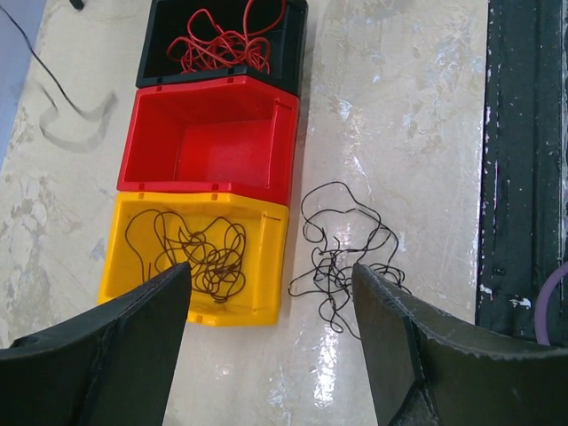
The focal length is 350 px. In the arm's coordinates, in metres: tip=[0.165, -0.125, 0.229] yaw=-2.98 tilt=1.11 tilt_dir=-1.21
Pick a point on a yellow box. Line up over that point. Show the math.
Yellow box: at (255, 306)
Where the gripper would land: (357, 286)
Error right in the image ≈ -0.090 m
Error up in the image ≈ -0.019 m
Image right, in the arm's axes = (cos(yaw), sin(yaw)) = (cos(-2.98), sin(-2.98)) = (-0.987, -0.161)
Image up, in the arm's axes = (-sin(yaw), cos(yaw)) = (0.161, -0.987)
Move = error right * image right + error up * image up = -0.090 * (-0.987, -0.161) + (-0.019) * (0.161, -0.987) = (0.086, 0.033) m
Goal = tip + move = (0.165, -0.125) + (0.086, 0.033) = (0.251, -0.092) m
Distance to move = sqrt(0.086^2 + 0.033^2) = 0.092 m
Lined up before moving (within 0.02 m)? 0.092 >= 0.02, so no
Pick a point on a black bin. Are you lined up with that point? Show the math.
Black bin: at (170, 15)
Where the gripper would land: (357, 286)
Error right in the image ≈ -0.199 m
Error up in the image ≈ 0.324 m
Image right, in the arm's axes = (cos(yaw), sin(yaw)) = (cos(-2.98), sin(-2.98)) = (-0.987, -0.161)
Image up, in the arm's axes = (-sin(yaw), cos(yaw)) = (0.161, -0.987)
Move = error right * image right + error up * image up = -0.199 * (-0.987, -0.161) + 0.324 * (0.161, -0.987) = (0.249, -0.288) m
Goal = tip + move = (0.165, -0.125) + (0.249, -0.288) = (0.414, -0.413) m
Distance to move = sqrt(0.249^2 + (-0.288)^2) = 0.381 m
Lined up (within 0.02 m)? 0.381 >= 0.02, so no
